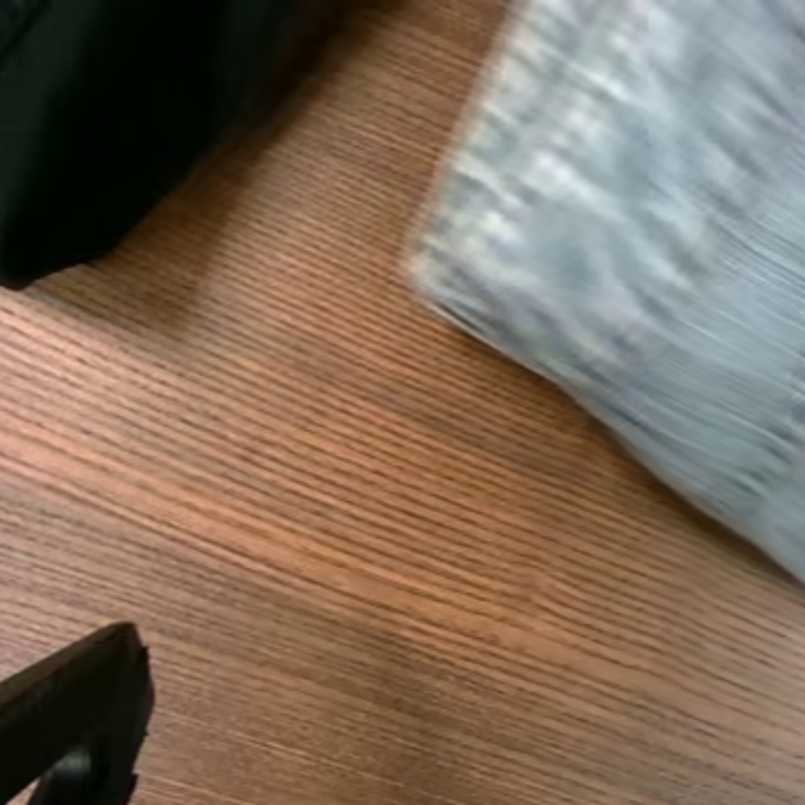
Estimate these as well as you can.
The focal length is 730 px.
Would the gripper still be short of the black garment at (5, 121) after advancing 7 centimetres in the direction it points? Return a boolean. False
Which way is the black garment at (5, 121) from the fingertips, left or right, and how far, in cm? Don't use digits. Eight centimetres left.
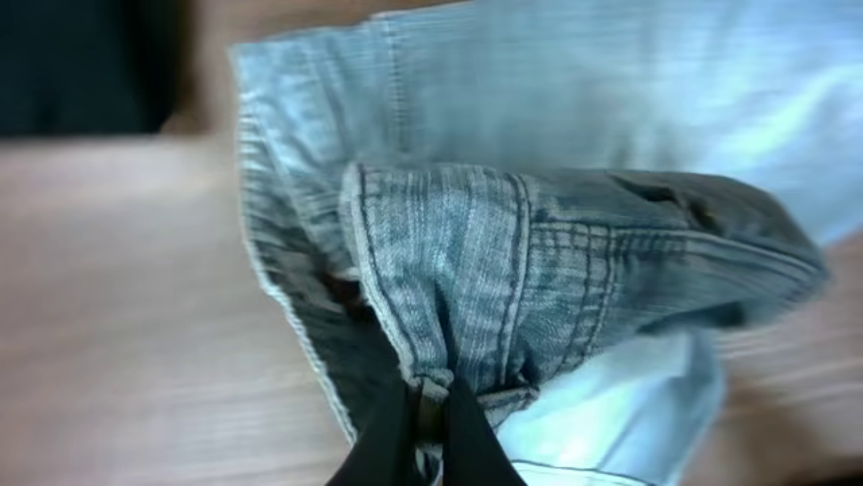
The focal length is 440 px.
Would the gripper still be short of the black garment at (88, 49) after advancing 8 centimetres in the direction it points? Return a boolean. True
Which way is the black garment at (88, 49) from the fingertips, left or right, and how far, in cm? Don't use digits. Eighteen centimetres left.
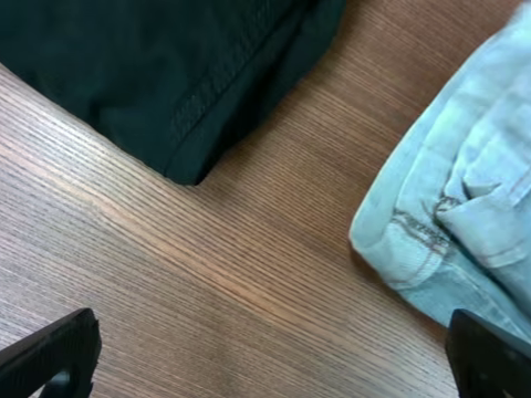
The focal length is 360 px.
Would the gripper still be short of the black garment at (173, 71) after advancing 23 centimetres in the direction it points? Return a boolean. False
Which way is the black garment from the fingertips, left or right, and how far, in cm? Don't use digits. Five centimetres left.
